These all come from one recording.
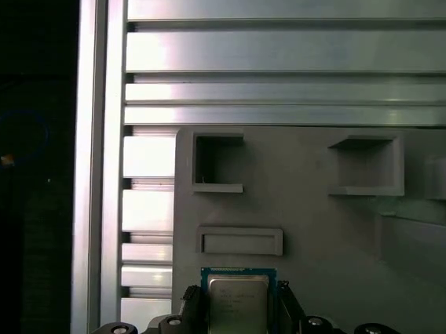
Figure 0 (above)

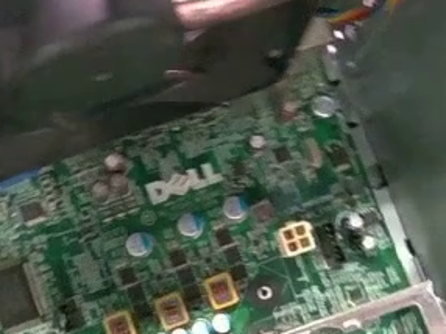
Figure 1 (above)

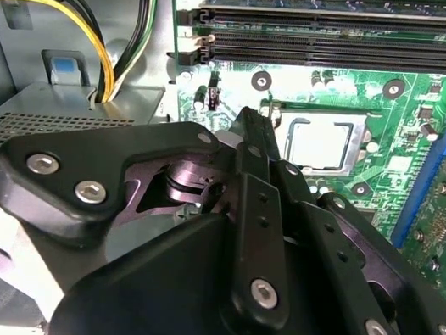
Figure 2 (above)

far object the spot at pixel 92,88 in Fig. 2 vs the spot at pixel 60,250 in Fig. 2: The spot at pixel 92,88 in Fig. 2
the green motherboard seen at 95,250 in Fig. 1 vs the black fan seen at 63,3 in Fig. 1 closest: The black fan
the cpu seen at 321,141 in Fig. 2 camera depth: 20.4 cm
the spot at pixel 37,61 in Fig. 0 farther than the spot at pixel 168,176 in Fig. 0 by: 91.5 cm
